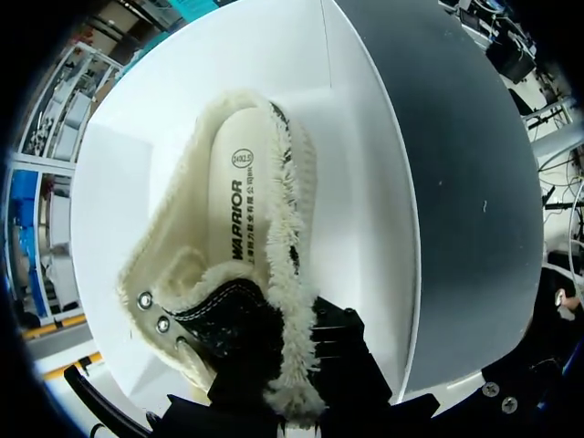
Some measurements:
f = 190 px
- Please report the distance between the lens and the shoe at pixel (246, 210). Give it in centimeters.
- roughly 10.8 cm
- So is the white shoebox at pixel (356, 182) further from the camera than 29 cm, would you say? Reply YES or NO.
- NO
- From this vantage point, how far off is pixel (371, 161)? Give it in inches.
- roughly 6.9 in
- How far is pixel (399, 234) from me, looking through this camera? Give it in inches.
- roughly 6.8 in
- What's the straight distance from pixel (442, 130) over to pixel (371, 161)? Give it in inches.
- roughly 4.2 in
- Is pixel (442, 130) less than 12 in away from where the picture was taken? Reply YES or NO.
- YES
